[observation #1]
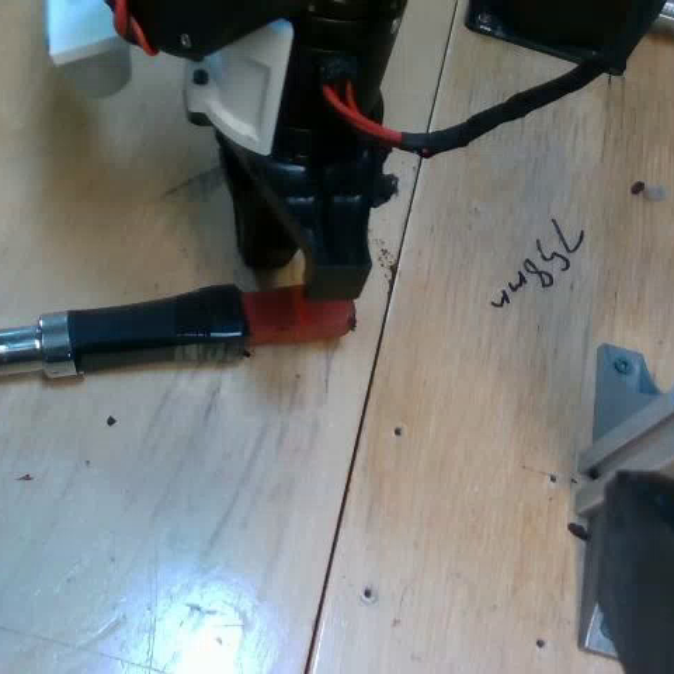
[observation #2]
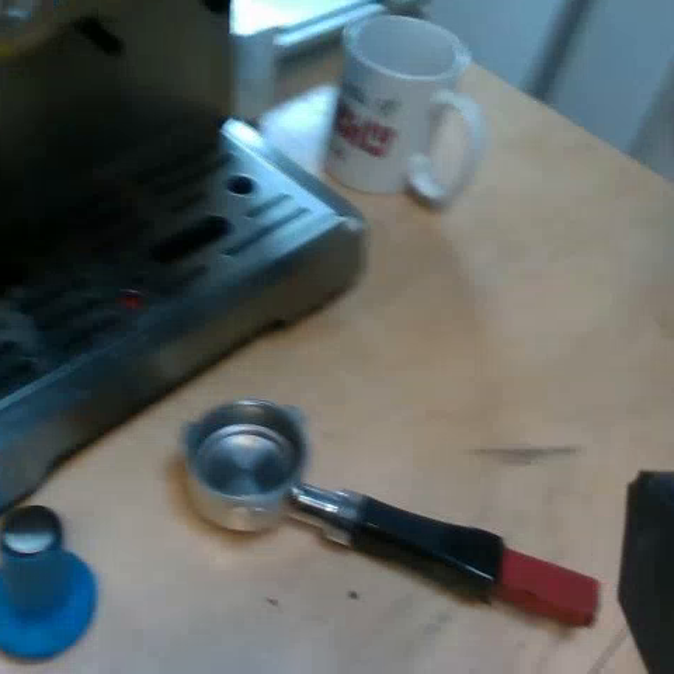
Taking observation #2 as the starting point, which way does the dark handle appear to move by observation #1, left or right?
left
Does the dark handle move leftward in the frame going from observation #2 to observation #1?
yes
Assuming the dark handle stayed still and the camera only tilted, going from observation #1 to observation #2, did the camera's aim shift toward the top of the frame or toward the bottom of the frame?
toward the top of the frame
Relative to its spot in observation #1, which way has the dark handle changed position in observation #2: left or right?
right
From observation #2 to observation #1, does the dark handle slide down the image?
no
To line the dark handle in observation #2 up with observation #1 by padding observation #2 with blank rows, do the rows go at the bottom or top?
bottom
